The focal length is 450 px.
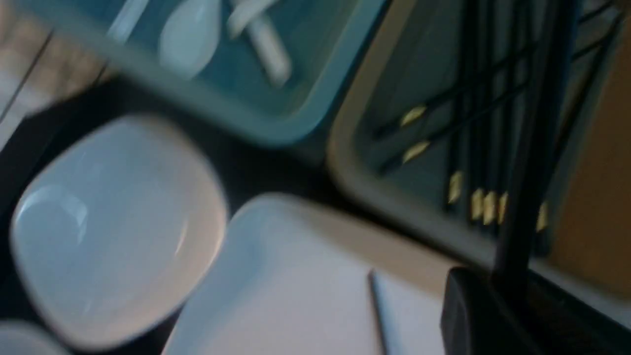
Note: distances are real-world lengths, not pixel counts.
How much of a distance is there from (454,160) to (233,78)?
0.605ft

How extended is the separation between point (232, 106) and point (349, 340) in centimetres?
17.9

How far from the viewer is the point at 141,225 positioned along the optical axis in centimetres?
31.9

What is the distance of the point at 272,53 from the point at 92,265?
20.1 cm

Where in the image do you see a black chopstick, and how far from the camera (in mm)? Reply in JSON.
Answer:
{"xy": [507, 149], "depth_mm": 356}

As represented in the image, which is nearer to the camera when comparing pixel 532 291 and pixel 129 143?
pixel 532 291

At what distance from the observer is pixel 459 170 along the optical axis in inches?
13.77

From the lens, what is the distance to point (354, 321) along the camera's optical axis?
31.8cm

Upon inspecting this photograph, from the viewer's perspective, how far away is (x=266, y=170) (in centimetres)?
33.5

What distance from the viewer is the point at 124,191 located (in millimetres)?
322

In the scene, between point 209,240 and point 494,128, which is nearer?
point 209,240

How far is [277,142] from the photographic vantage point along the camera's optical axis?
253mm

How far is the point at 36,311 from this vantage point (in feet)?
0.99

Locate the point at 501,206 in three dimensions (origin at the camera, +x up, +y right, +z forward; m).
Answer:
(-0.016, 0.135, 0.344)

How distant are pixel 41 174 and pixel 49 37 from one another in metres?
0.11

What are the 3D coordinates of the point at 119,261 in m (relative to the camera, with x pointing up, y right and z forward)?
(-0.052, -0.142, 0.310)

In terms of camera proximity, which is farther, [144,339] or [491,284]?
[144,339]

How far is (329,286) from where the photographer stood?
32.1 cm
